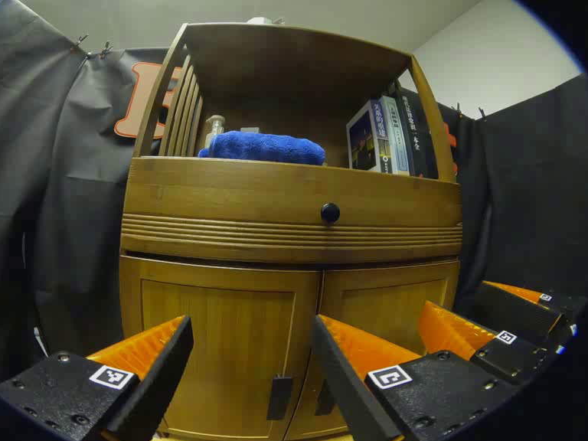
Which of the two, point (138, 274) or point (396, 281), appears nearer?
point (138, 274)

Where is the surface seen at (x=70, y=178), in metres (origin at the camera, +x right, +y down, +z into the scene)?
(-0.586, -0.116, 0.441)

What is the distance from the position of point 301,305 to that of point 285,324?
3.7 cm

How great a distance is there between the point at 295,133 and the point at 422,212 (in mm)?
513

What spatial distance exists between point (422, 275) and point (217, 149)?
389 mm

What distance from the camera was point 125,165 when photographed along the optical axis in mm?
555

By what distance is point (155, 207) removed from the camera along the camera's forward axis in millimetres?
273

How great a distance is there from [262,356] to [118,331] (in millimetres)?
517

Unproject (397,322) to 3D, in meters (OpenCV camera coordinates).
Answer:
(0.175, 0.188, 0.344)

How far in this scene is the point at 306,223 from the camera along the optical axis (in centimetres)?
31.0

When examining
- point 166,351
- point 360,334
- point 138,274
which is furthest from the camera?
point 138,274

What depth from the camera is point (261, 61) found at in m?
0.52

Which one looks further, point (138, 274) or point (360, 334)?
point (138, 274)

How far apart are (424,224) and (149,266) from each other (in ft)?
1.29

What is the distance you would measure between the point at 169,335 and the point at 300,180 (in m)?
0.26

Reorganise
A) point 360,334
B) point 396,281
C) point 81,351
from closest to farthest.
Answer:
point 360,334
point 396,281
point 81,351

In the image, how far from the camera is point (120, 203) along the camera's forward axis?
1.774ft

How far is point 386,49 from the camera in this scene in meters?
0.44

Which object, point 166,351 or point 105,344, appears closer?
point 166,351

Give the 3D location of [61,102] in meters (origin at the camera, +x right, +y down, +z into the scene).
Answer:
(-0.687, -0.402, 0.398)

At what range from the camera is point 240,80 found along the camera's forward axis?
60.0 centimetres

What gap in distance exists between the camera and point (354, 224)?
0.32 m

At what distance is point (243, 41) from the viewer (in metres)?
0.44
